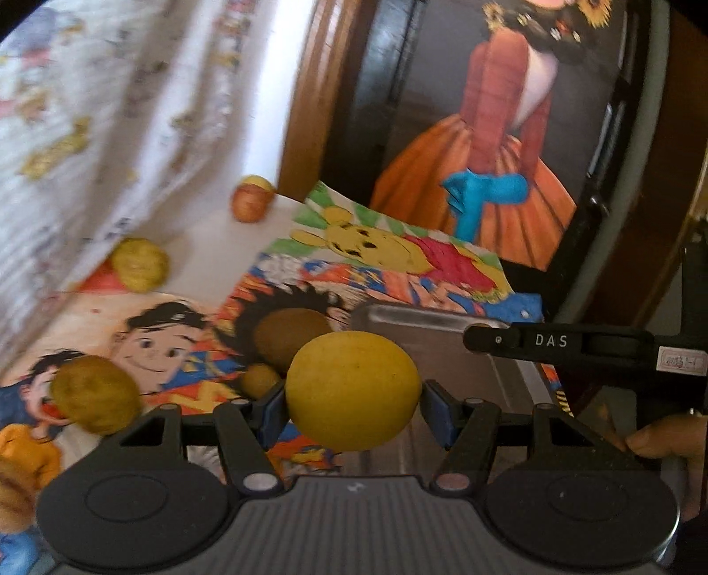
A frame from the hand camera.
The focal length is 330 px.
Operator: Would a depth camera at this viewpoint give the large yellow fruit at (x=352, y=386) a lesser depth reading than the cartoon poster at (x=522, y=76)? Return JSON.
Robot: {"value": "yes"}
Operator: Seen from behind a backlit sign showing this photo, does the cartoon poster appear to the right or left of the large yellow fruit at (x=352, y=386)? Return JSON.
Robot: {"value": "left"}
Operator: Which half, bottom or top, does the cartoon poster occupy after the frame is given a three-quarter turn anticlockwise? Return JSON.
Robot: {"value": "bottom"}
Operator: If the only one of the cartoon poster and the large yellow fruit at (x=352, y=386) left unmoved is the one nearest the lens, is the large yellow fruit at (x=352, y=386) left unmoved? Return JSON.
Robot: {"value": "yes"}
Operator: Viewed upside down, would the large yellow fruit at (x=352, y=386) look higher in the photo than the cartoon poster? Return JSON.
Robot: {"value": "yes"}
